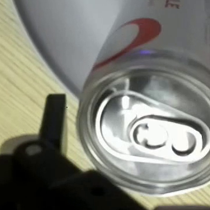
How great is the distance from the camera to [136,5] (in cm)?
19.1

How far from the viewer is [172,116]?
0.144 meters

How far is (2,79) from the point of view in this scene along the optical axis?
275 mm

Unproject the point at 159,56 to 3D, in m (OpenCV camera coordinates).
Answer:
(0.018, -0.016, 0.139)

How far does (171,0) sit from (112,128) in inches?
2.70

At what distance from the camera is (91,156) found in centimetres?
15.8

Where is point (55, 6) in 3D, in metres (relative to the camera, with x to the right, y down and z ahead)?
(-0.027, -0.055, 0.234)

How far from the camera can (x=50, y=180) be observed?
0.334ft

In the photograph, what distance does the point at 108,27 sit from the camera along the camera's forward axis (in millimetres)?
240

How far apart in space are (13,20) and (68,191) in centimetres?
17.9

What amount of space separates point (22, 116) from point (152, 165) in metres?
0.151

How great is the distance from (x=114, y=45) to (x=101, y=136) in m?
0.034

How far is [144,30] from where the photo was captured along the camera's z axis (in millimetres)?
158

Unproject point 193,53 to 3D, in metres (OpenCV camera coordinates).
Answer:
(0.030, -0.018, 0.145)

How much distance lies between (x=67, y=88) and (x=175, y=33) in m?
0.108

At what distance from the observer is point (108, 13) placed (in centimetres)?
23.6

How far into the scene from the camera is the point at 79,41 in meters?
0.243
